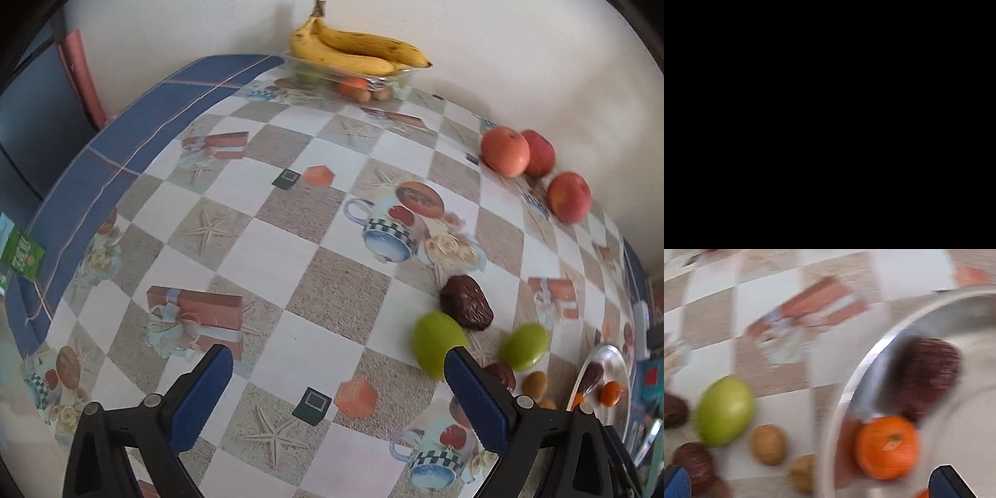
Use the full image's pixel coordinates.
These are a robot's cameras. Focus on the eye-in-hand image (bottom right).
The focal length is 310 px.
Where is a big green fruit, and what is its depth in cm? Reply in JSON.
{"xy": [725, 410], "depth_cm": 19.7}
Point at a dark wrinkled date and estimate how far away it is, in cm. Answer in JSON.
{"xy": [924, 370], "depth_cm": 17.4}
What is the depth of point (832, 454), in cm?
16.2
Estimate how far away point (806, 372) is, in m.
0.226
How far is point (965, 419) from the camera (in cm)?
17.6
